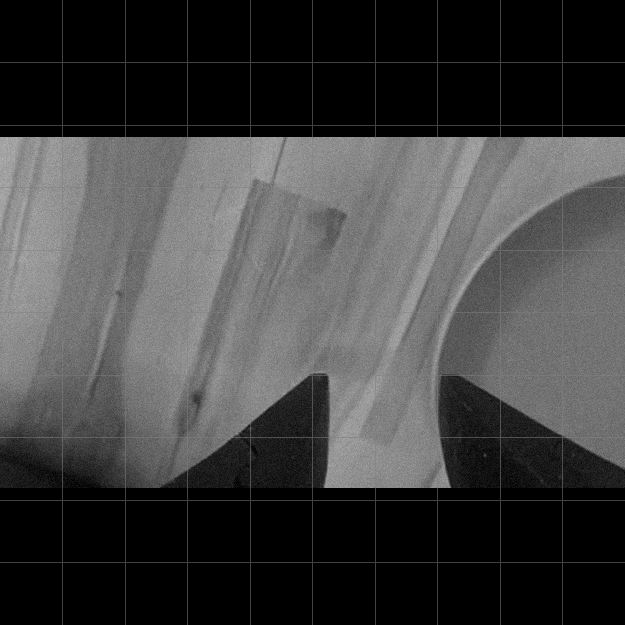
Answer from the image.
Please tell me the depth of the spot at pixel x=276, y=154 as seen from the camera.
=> Approximately 214 millimeters
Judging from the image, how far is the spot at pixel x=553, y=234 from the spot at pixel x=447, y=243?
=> Approximately 45 millimeters
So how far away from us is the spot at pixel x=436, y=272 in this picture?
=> Approximately 221 millimeters
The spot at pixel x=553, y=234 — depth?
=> Approximately 203 millimeters
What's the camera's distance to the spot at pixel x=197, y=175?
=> Approximately 218 millimeters
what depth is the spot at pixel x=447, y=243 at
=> Approximately 218 millimeters
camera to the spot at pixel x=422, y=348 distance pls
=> Approximately 229 millimeters
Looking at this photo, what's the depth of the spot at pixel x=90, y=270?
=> Approximately 231 millimeters
